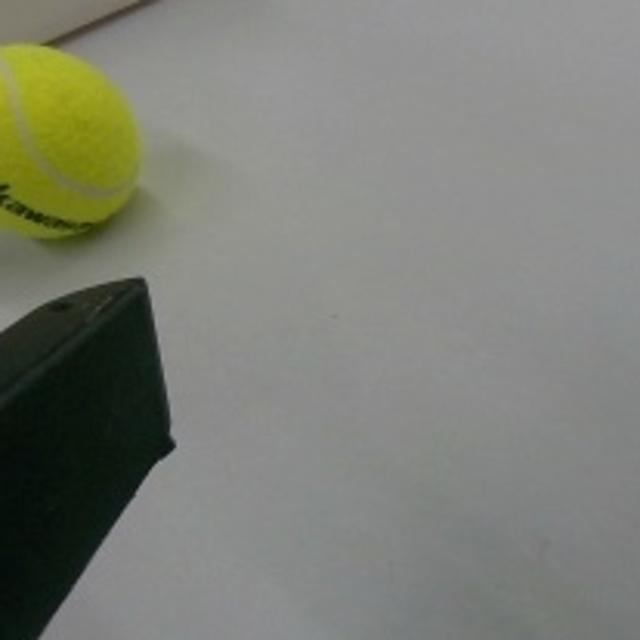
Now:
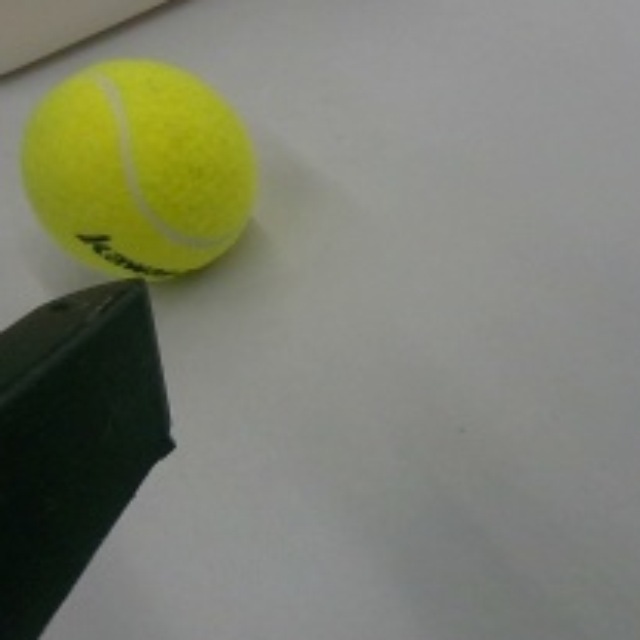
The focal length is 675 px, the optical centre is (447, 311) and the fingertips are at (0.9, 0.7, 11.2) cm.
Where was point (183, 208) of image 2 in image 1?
[73, 156]
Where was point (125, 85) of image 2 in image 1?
[12, 57]
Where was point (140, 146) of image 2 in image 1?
[30, 103]
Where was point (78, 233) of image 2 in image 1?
out of view
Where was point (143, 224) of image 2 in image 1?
[38, 171]
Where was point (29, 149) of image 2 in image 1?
out of view
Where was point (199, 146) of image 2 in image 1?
[83, 104]
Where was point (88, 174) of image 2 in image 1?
out of view
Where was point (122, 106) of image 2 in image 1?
[10, 72]
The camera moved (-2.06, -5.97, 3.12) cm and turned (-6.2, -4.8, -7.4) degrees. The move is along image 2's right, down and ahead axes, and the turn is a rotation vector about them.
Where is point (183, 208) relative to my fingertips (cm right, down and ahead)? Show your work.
Match in image 1: (73, 156)
Lens distortion: small
Without the rotation = (73, 156) rotated by (6.2, 4.8, 7.4) degrees = (160, 41)
Disparity in y = 41 − 208 = -167 px
Pixels from centre = 41 − 311 = -270 px
Depth = (focal length × move down − pixels from centre × move ahead) / disparity = (675 × (-5.97) − (-270) × 3.12) / (-167) = (-4029.75 − (-842.4)) / (-167) = -3187.35 / (-167) = 19.1 cm
Right of the camera = (x − centre x) × depth / focal length = (183 − 447) × 19.1 / 675 = -7.5 cm
Down from the camera = (y − centre y) × depth / focal length = (208 − 311) × 19.1 / 675 = -2.9 cm
From the fingertips = (right, down, depth) − fingertips = (-7.5, -2.9, 19.1) − (0.9, 0.7, 11.2) = (-8.4, -3.6, 7.9) cm
Between the fingers? no
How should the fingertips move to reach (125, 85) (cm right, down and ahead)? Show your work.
Match in image 1: (12, 57)
Lens distortion: small
Without the rotation = (12, 57) rotated by (6.2, 4.8, 7.4) degrees = (109, -67)
Disparity in y = -67 − 85 = -152 px
Pixels from centre = -67 − 311 = -378 px
Depth = (focal length × move down − pixels from centre × move ahead) / disparity = (675 × (-5.97) − (-378) × 3.12) / (-152) = (-4029.75 − (-1179.36)) / (-152) = -2850.39 / (-152) = 18.8 cm
Right of the camera ≈ -9.1 cm
Down from the camera ≈ -6.4 cm
From the fingertips = (right, down, depth) − fingertips = (-9.1, -6.4, 18.8) − (0.9, 0.7, 11.2) = (-10.0, -7.1, 7.6) cm
Between the fingers? no
